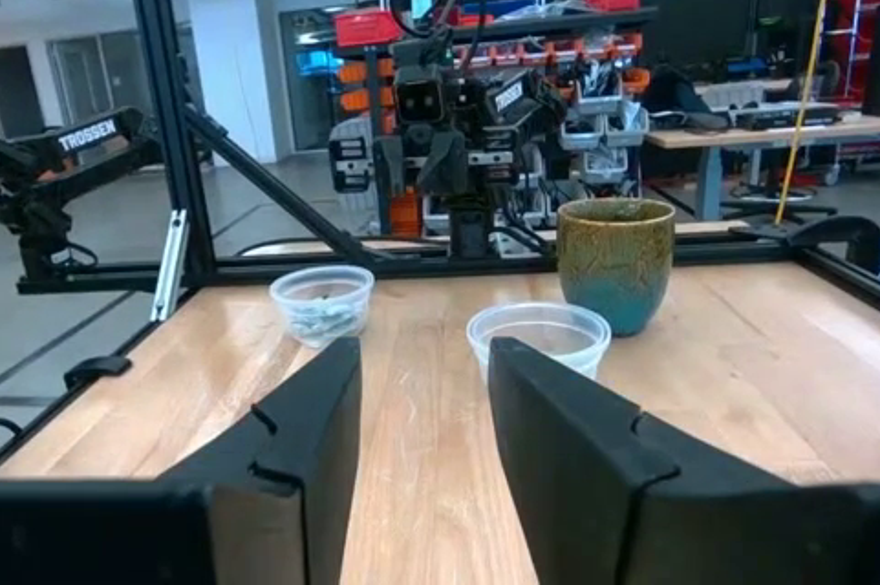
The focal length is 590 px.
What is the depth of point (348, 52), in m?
2.628
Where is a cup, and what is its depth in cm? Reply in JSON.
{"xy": [615, 231], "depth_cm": 48.8}
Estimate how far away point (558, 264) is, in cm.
54.6
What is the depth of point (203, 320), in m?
0.675
